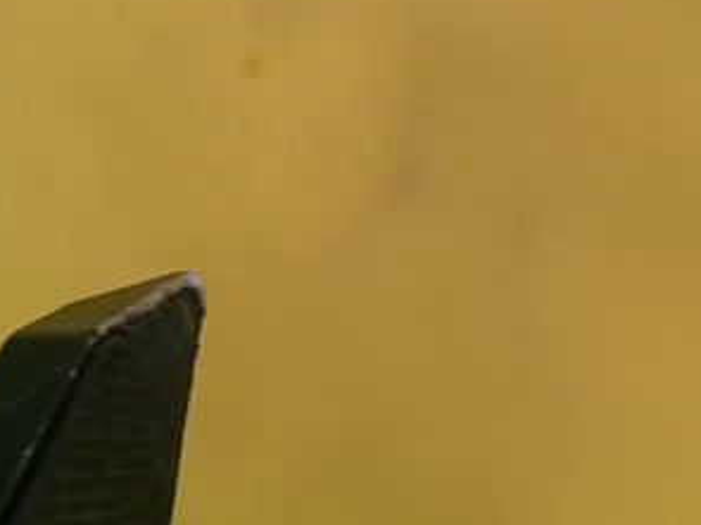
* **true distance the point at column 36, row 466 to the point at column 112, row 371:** 1.4 cm
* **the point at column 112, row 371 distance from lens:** 7.8 cm
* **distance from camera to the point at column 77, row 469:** 7.1 cm
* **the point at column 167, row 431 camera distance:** 9.2 cm
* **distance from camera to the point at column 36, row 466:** 6.5 cm
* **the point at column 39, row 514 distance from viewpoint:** 6.5 cm
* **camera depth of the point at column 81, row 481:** 7.1 cm
